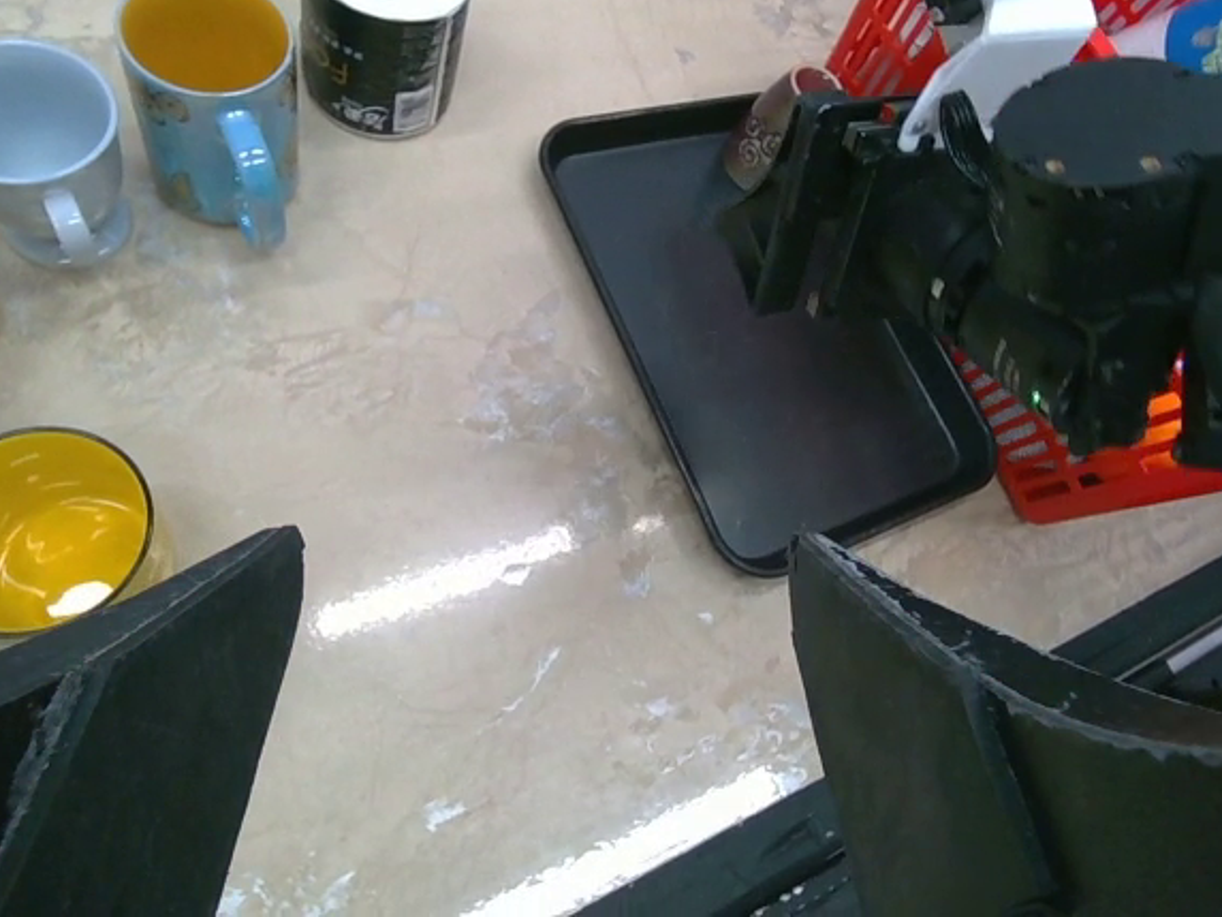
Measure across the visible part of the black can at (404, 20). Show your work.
Real span ≈ 9.8 cm
Endpoints: (302, 20), (464, 20)
Span in pixels = 464 − 302 = 162 px
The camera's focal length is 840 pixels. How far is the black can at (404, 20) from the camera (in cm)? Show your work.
Depth = focal length × real span / span in pixels = 840 × 9.8 / 162 = 50.8 cm
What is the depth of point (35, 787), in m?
0.075
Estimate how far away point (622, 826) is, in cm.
43.9
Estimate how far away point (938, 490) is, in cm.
57.5
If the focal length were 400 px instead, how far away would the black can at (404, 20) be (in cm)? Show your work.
Depth = focal length × real span / span in pixels = 400 × 9.8 / 162 = 24.2 cm
